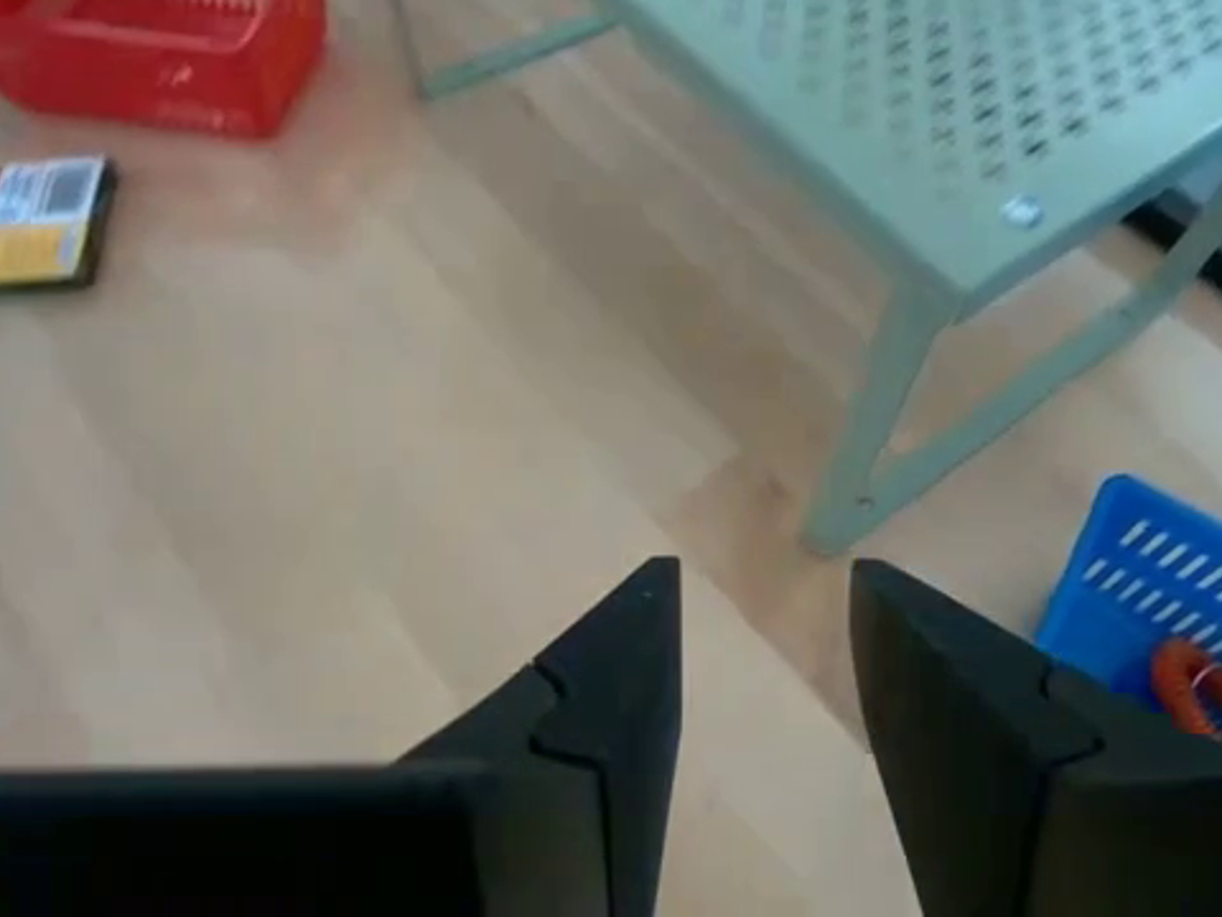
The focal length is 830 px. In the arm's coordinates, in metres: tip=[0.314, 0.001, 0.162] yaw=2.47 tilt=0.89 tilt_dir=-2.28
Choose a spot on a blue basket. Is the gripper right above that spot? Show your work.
Blue basket: pixel (1169, 574)
Spot straight below the gripper: (705, 796)
Error right in the image ≈ 0.159 m
Error up in the image ≈ 0.069 m
Image right, in the arm's axes = (cos(yaw), sin(yaw)) = (cos(2.47), sin(2.47)) = (-0.783, 0.622)
Image up, in the arm's axes = (-sin(yaw), cos(yaw)) = (-0.622, -0.783)
Move = error right * image right + error up * image up = 0.159 * (-0.783, 0.622) + 0.069 * (-0.622, -0.783) = (-0.167, 0.045) m
New position = tip + move = (0.314, 0.001) + (-0.167, 0.045) = (0.147, 0.046) m
Distance to move = sqrt((-0.167)^2 + 0.045^2) = 0.173 m
Lined up (within 0.02 m)? 0.173 >= 0.02, so no
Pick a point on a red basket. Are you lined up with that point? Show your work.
Red basket: pixel (189, 64)
Spot straight below the gripper: (705, 796)
Error right in the image ≈ -0.225 m
Error up in the image ≈ 0.285 m
Image right, in the arm's axes = (cos(yaw), sin(yaw)) = (cos(2.47), sin(2.47)) = (-0.783, 0.622)
Image up, in the arm's axes = (-sin(yaw), cos(yaw)) = (-0.622, -0.783)
Move = error right * image right + error up * image up = -0.225 * (-0.783, 0.622) + 0.285 * (-0.622, -0.783) = (-0.001, -0.363) m
New position = tip + move = (0.314, 0.001) + (-0.001, -0.363) = (0.313, -0.362) m
Distance to move = sqrt((-0.001)^2 + (-0.363)^2) = 0.363 m
Lined up (within 0.02 m)? 0.363 >= 0.02, so no
